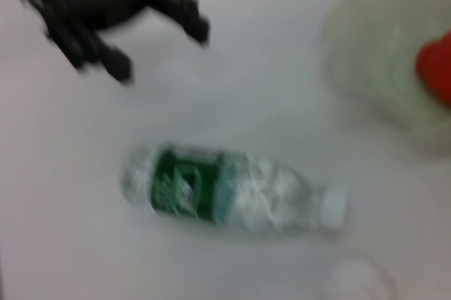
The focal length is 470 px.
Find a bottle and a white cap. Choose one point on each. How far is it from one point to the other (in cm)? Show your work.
Bottle: pixel (243, 192), depth ≈ 36.6 cm
White cap: pixel (335, 199), depth ≈ 39.0 cm
Difference across the image ≈ 7.5 cm
Depth difference = 39.0 − 36.6 = 2.4 cm
Straight-line distance = √(difference across the image² + depth difference²) = √(7.5² + 2.4²) = 7.9 cm
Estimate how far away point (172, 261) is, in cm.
38.4
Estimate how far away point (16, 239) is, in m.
0.419
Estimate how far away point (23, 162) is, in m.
0.476
